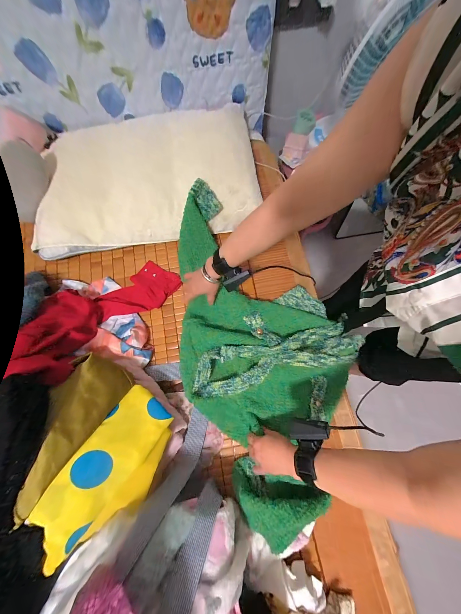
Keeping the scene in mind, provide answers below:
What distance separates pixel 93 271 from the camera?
2.142 ft

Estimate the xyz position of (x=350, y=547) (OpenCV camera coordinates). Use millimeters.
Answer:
(268, 537, 460)

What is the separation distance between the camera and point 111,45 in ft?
1.78

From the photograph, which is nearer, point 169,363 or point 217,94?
point 169,363

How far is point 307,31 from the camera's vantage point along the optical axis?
0.63m

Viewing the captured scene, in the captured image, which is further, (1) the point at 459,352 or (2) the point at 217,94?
(2) the point at 217,94

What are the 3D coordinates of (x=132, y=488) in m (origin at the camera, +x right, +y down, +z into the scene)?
(-0.186, 0.343, 0.390)

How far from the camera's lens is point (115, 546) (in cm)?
32.6

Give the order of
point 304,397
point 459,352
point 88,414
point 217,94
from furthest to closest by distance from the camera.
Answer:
1. point 217,94
2. point 304,397
3. point 88,414
4. point 459,352

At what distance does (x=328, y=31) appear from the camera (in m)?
0.68

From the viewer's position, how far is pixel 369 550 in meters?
0.46

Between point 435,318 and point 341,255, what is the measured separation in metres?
1.09

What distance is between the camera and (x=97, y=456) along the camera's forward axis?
0.38 metres

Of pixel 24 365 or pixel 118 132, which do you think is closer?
pixel 24 365

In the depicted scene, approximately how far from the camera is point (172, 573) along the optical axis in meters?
0.32

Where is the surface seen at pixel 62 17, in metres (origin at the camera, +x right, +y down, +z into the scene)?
(-0.380, -0.656, 0.467)

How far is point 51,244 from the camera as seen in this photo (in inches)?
23.49

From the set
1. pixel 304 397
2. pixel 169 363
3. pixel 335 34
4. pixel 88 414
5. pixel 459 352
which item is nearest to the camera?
pixel 459 352

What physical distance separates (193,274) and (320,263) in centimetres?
93.4

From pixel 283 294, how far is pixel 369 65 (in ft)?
1.83

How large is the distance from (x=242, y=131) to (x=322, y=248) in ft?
2.44

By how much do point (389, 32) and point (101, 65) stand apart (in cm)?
71.9

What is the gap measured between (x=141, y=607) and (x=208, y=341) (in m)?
0.42
